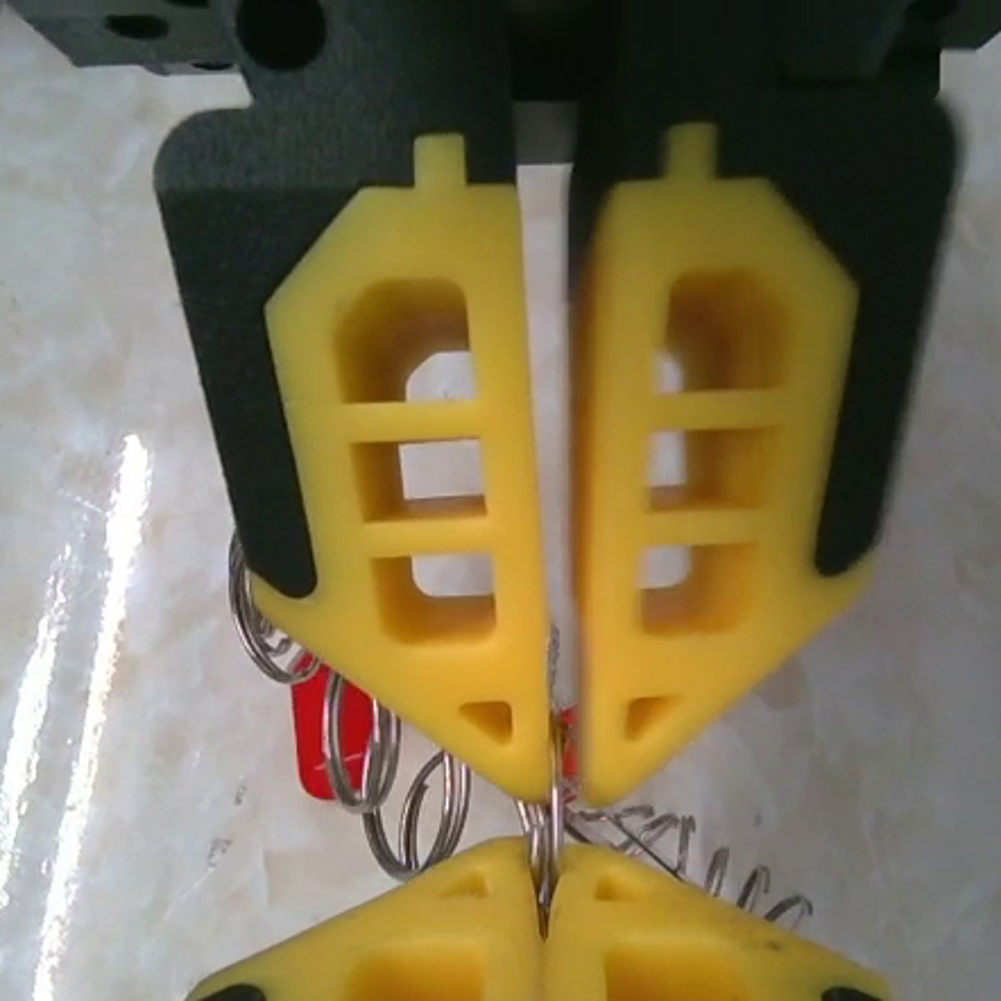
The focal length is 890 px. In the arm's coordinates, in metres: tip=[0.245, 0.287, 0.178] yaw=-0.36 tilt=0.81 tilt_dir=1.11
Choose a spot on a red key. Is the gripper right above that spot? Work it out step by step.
Red key: at (306, 696)
Going straight down, the gripper lands at: (476, 886)
Error right in the image ≈ -0.050 m
Error up in the image ≈ 0.050 m
Image right, in the arm's axes = (cos(yaw), sin(yaw)) = (cos(-0.36), sin(-0.36)) = (0.936, -0.352)
Image up, in the arm's axes = (-sin(yaw), cos(yaw)) = (0.352, 0.936)
Move = error right · image right + error up · image up = -0.050 · (0.936, -0.352) + 0.050 · (0.352, 0.936) = (-0.029, 0.064) m
Goal = tip + move = (0.245, 0.287) + (-0.029, 0.064) = (0.216, 0.351) m
Length of the move = √((-0.029)² + 0.064²) = 0.070 m
Lined up (within 0.02 m)? 0.070 ≥ 0.02, so no
